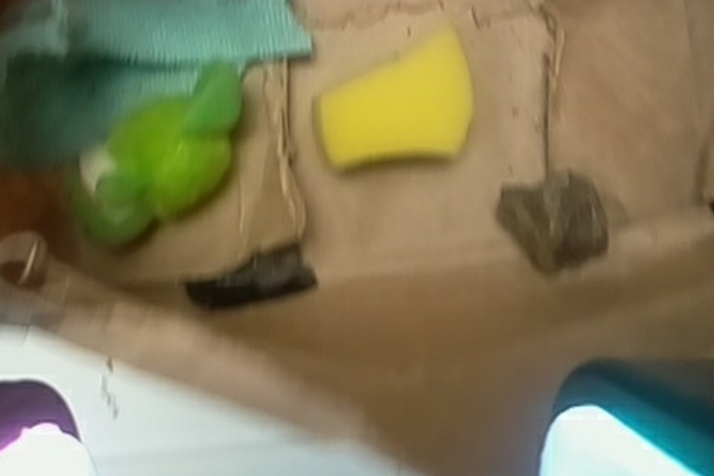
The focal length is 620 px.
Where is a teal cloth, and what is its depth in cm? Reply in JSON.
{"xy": [141, 44], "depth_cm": 23.1}
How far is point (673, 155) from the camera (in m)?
0.231
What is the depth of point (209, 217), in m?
0.243
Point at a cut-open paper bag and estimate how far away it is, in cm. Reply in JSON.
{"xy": [705, 23], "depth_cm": 22.2}
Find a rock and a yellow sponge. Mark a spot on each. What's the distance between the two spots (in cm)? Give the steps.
Rock: at (555, 221), depth ~ 21.8 cm
Yellow sponge: at (397, 102), depth ~ 21.5 cm
Gap across the image ~ 7.0 cm
Depth gap = 21.8 - 21.5 = 0.3 cm
Distance = sqrt(gap across the image**2 + depth gap**2) = sqrt(7.0**2 + 0.3**2) = 7.0 cm
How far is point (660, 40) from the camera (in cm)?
22.9
